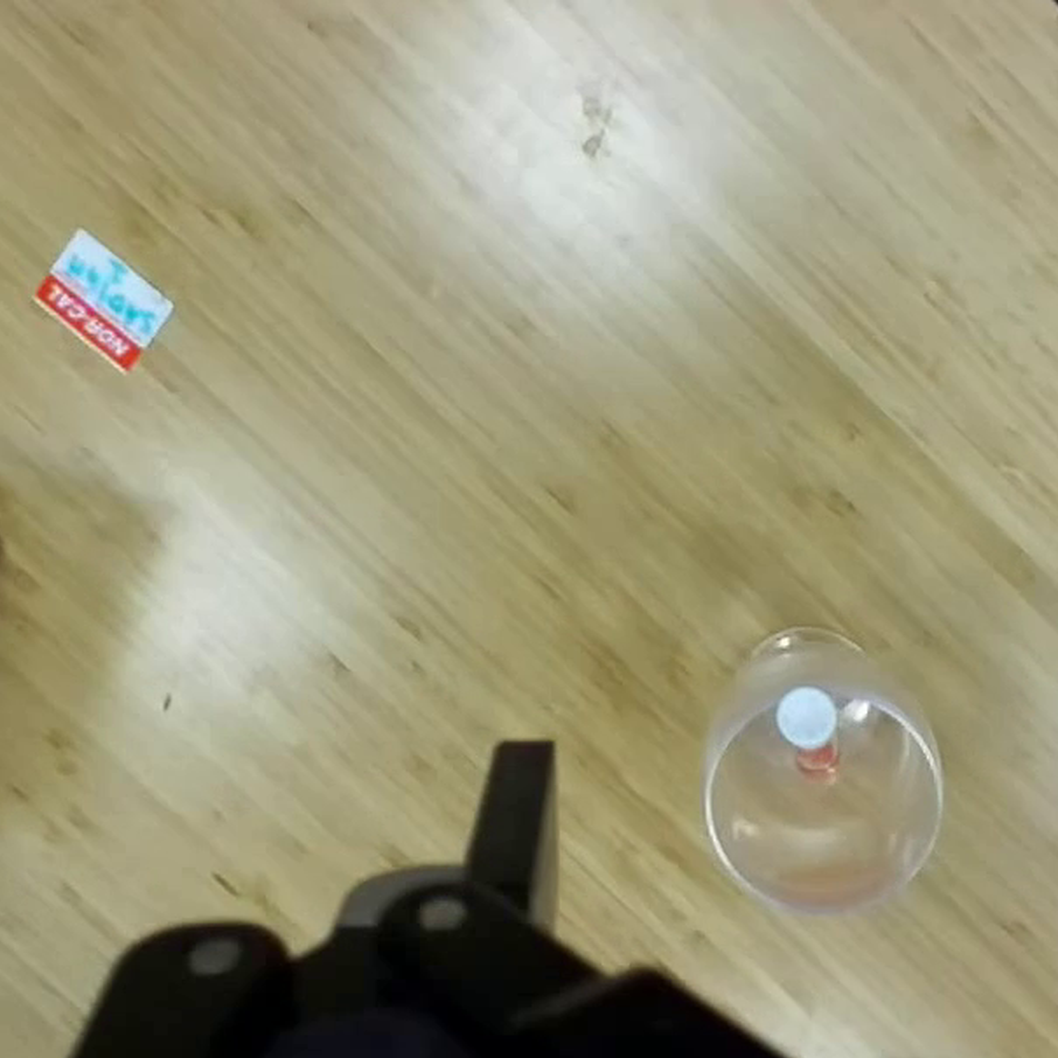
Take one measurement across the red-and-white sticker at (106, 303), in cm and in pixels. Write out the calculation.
True span ≈ 5.0 cm
Edge pixels: (56, 262), (150, 340)
Apparent span = √((150 - 56)² + (340 - 262)²) = 122 px
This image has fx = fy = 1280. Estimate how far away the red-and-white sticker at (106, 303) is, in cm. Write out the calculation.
Depth = focal length · true span / apparent span = 1280 · 5.0 / 122 = 52.5 cm
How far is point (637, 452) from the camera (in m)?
0.542
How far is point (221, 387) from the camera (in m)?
0.551
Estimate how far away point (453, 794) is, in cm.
58.1
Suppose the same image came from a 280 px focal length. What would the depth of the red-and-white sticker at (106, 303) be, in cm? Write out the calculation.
Depth = focal length · true span / apparent span = 280 · 5.0 / 122 = 11.5 cm
